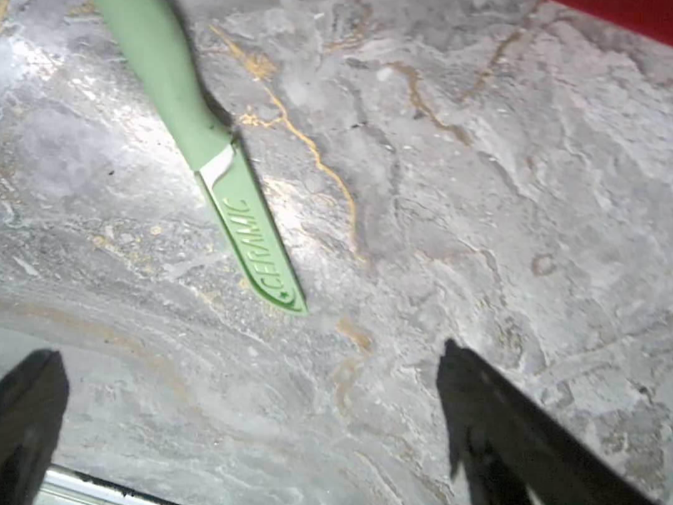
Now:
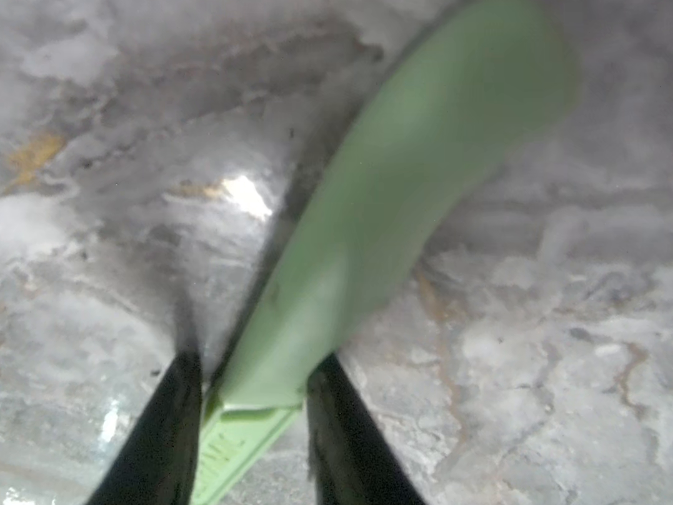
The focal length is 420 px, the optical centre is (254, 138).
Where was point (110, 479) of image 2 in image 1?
on the gripper
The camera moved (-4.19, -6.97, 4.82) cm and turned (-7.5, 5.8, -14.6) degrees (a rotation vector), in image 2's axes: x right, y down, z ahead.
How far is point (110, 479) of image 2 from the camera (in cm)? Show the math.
Same point in image 1: it moves with the camera, so can't triangulate
Estimated depth ≈ 6.3 cm
